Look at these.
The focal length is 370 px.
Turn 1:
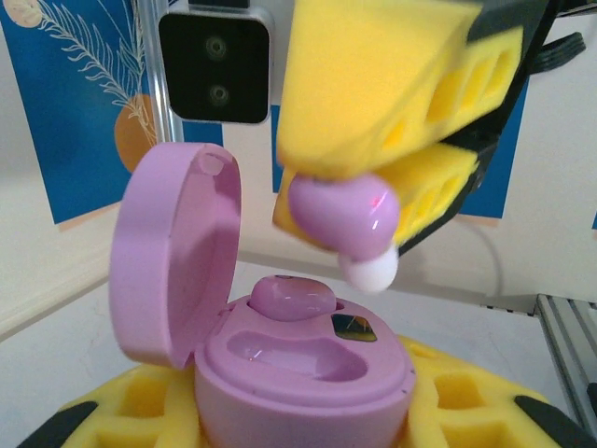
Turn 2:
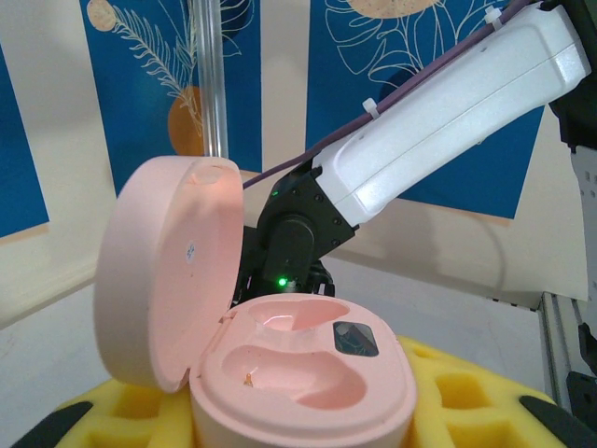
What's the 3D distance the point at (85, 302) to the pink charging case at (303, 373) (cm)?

64.6

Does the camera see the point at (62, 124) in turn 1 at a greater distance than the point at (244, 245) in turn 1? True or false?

false

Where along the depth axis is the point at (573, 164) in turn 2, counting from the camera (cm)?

29.0

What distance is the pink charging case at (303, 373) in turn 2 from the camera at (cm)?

6.8

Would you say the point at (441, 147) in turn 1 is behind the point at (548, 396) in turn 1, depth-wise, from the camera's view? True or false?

false

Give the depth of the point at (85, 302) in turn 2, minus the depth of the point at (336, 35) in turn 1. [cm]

53.7

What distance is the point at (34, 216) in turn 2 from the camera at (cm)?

56.6

